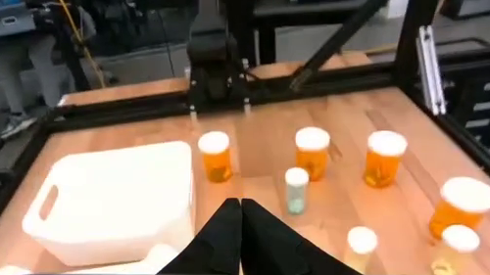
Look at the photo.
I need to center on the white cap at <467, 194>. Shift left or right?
Going by the photo, right.
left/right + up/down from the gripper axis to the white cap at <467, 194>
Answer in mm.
It's 254 mm right and 90 mm down in the gripper's frame.
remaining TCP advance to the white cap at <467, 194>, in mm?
198 mm or so.
